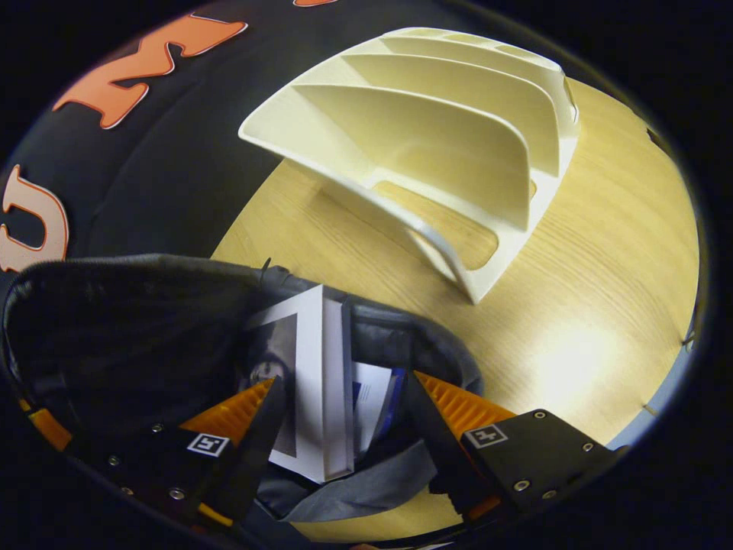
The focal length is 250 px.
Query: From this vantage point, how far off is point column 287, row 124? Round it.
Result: It's 19 cm away.
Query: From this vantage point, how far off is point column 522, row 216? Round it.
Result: It's 18 cm away.
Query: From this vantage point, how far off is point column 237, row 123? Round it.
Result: It's 35 cm away.
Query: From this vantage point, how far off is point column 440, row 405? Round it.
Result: It's 10 cm away.
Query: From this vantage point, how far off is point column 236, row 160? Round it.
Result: It's 42 cm away.
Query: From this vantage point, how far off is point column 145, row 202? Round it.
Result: It's 32 cm away.
